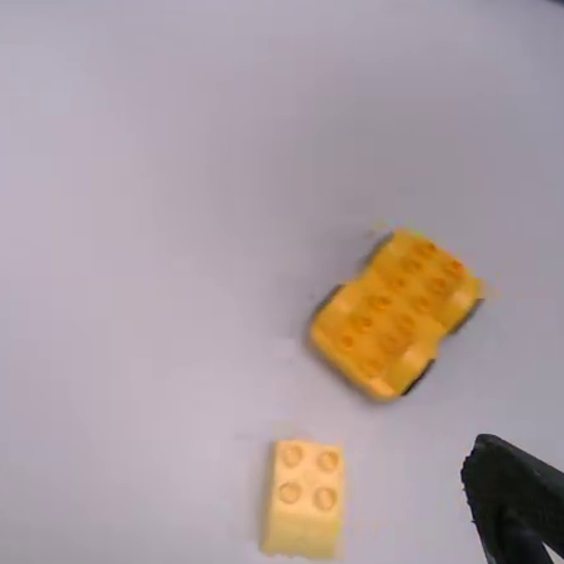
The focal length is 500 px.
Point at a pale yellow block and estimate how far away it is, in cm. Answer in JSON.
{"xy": [306, 490], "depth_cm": 21.9}
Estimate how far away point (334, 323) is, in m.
0.255
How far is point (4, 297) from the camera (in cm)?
27.4
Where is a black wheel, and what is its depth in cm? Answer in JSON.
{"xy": [407, 388], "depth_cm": 25.4}
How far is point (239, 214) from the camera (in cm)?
31.1
